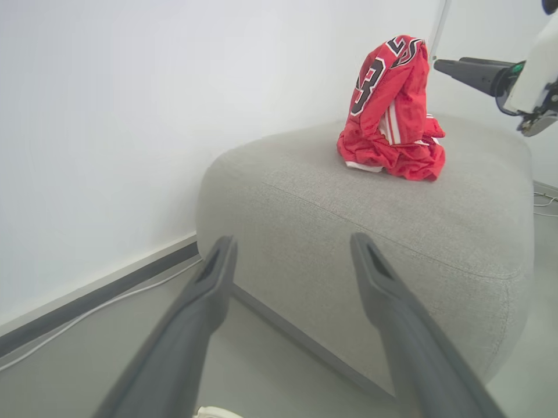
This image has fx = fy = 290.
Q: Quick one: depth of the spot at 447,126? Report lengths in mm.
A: 769
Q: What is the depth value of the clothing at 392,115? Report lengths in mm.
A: 403
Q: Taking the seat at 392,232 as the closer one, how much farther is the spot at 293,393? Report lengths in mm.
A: 131
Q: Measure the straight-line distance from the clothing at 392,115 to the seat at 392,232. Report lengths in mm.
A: 173
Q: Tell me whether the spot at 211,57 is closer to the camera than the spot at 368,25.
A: yes
